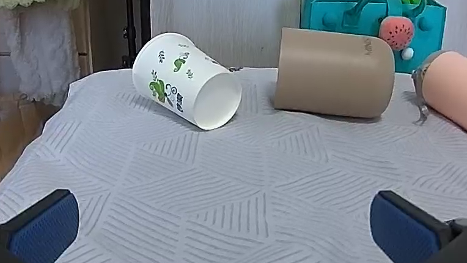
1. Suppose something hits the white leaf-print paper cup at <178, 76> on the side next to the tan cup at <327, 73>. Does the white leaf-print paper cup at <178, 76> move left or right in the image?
left
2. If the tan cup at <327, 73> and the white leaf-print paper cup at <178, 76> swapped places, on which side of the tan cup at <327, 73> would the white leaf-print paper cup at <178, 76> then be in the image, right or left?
right
